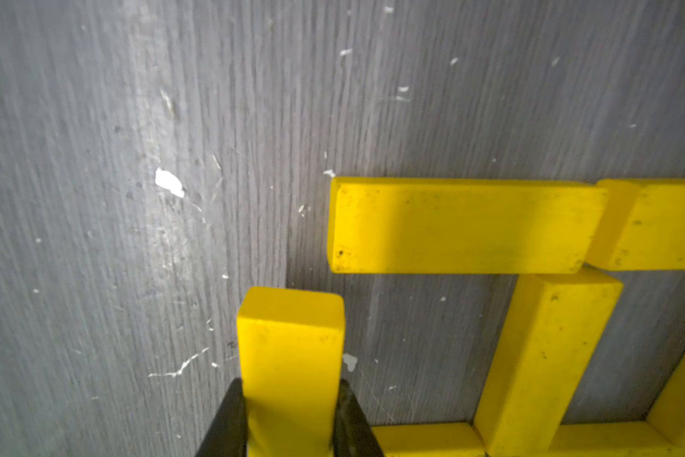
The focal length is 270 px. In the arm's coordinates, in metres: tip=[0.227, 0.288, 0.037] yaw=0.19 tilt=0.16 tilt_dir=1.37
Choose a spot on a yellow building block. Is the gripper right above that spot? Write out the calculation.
Yellow building block: at (560, 308)
Going straight down, the gripper lands at: (304, 391)
Offset right in the picture ≈ 0.095 m
Offset up in the picture ≈ 0.026 m
Picture right, in the arm's axes = (cos(yaw), sin(yaw)) = (cos(0.19), sin(0.19)) = (0.982, 0.189)
Picture up, in the arm's axes = (-sin(yaw), cos(yaw)) = (-0.189, 0.982)
Move = offset right × picture right + offset up × picture up = 0.095 × (0.982, 0.189) + 0.026 × (-0.189, 0.982) = (0.088, 0.043) m
Target = tip + move = (0.227, 0.288) + (0.088, 0.043) = (0.315, 0.331) m
Distance to move = √(0.088² + 0.043²) = 0.098 m
Lined up (within 0.02 m)? 0.098 ≥ 0.02, so no
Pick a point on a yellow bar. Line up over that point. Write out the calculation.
Yellow bar: at (581, 449)
Going straight down, the gripper lands at: (304, 391)
Offset right in the picture ≈ 0.137 m
Offset up in the picture ≈ -0.053 m
Picture right, in the arm's axes = (cos(yaw), sin(yaw)) = (cos(0.19), sin(0.19)) = (0.982, 0.189)
Picture up, in the arm's axes = (-sin(yaw), cos(yaw)) = (-0.189, 0.982)
Move = offset right × picture right + offset up × picture up = 0.137 × (0.982, 0.189) + (-0.053) × (-0.189, 0.982) = (0.145, -0.026) m
Target = tip + move = (0.227, 0.288) + (0.145, -0.026) = (0.372, 0.262) m
Distance to move = √(0.145² + (-0.026)²) = 0.147 m
Lined up already (within 0.02 m)? 0.147 ≥ 0.02, so no
